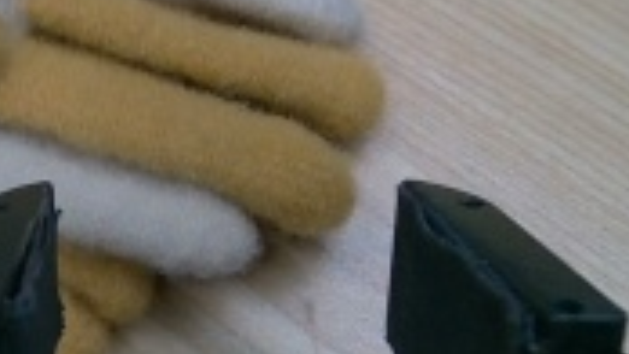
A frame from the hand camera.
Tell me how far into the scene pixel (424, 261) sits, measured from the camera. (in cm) 9.2 centimetres.
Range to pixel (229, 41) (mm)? 140 millimetres.
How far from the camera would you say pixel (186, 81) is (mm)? 138 millimetres.
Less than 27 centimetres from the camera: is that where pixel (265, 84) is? Yes.
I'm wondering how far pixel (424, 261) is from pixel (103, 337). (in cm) 6.1 centimetres.
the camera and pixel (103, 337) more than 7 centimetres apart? Yes.
